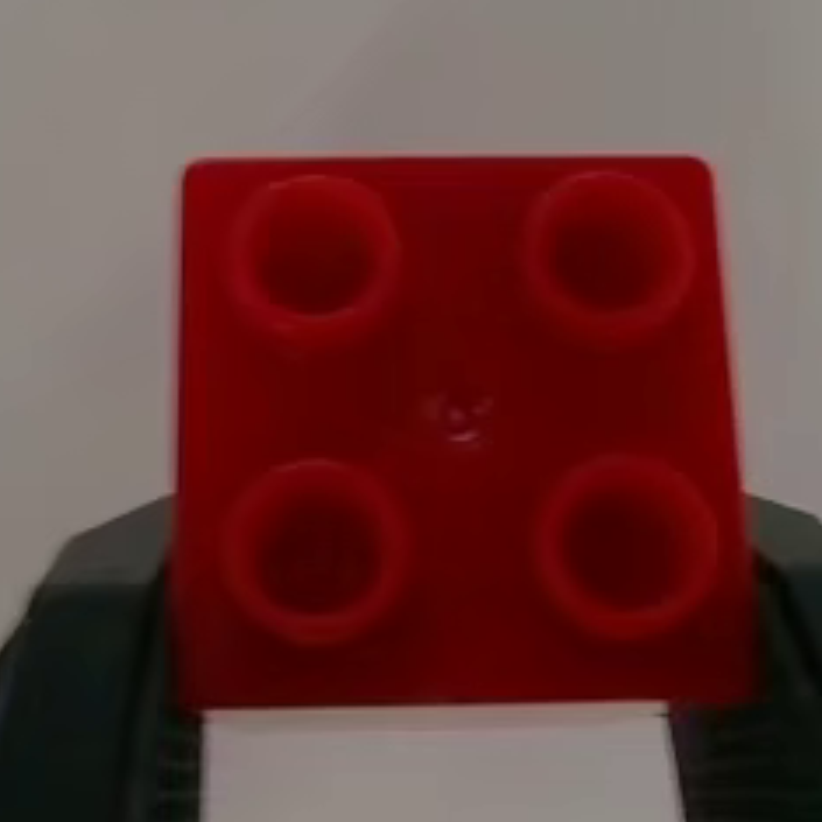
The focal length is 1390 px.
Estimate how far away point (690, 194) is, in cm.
7.9
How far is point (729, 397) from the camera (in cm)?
7.7
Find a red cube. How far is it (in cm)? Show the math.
Location: (463, 431)
Edges: (181, 435), (733, 427)
Span in the image = √((733 - 181)² + (435 - 427)²) = 552 px
Real span ≈ 3.1 cm
Distance from the camera = focal length · real span / span in the image = 1390 · 3.1 / 552 = 7.8 cm
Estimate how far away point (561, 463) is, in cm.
7.6
